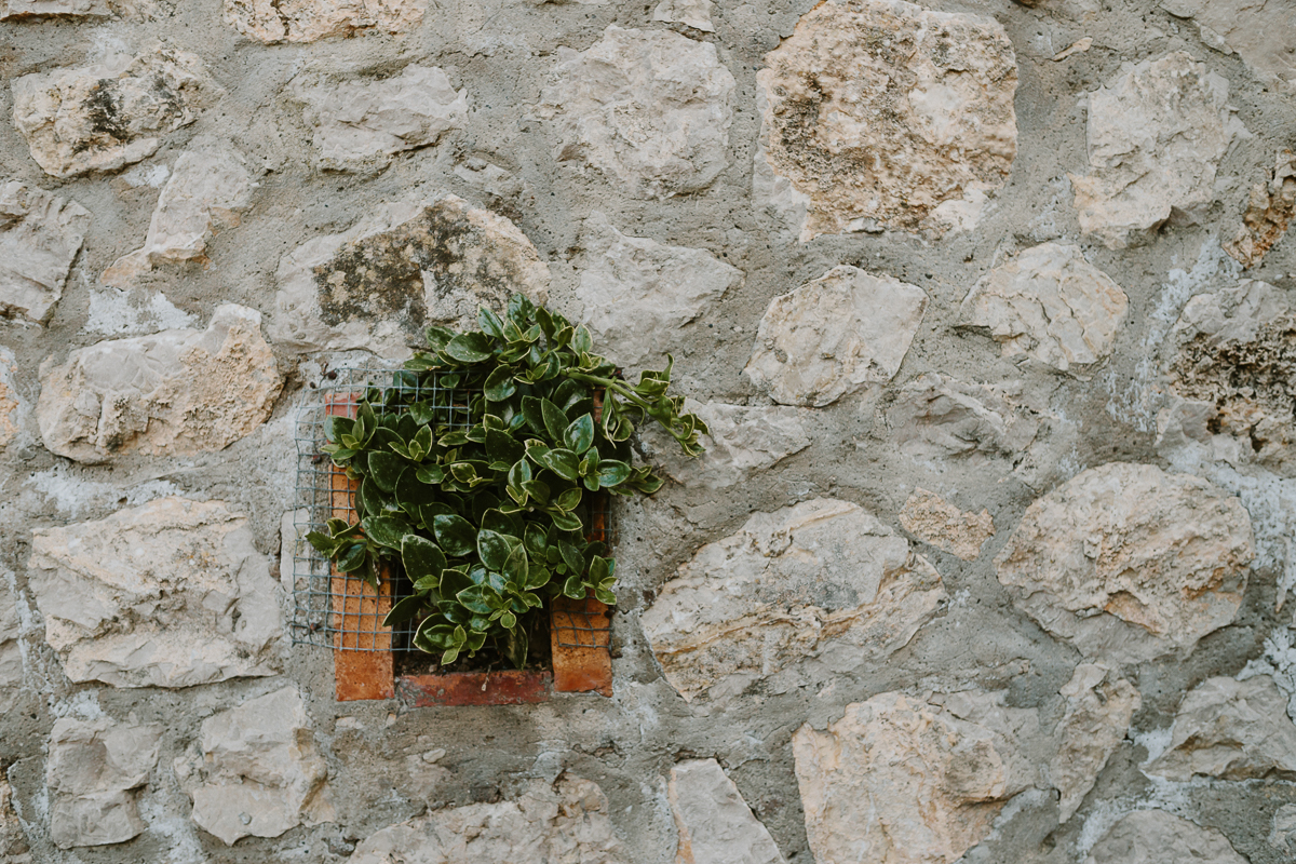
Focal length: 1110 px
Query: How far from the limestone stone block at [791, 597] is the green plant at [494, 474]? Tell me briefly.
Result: approx 312 mm
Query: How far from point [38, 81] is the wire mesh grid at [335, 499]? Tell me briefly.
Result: approx 506 mm
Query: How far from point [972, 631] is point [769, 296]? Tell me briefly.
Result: approx 390 mm
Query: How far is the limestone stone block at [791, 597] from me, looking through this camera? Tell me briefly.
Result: Looks like 1085 mm.
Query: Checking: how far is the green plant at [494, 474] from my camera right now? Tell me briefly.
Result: 1025 mm from the camera.
